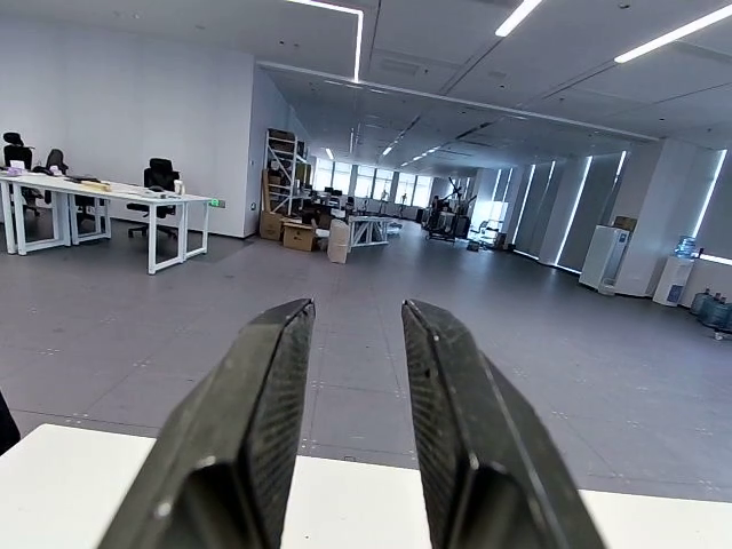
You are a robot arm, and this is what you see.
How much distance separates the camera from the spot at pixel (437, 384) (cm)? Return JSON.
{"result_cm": 6.4}
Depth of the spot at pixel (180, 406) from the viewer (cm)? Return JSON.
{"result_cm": 5.9}
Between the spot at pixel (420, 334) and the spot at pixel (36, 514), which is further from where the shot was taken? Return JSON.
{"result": "spot at pixel (36, 514)"}
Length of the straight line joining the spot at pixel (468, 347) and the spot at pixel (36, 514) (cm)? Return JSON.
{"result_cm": 50.1}
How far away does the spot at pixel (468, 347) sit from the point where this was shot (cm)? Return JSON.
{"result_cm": 7.0}
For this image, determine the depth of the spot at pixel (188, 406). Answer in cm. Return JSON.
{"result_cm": 5.8}
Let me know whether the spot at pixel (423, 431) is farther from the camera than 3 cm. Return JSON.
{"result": true}
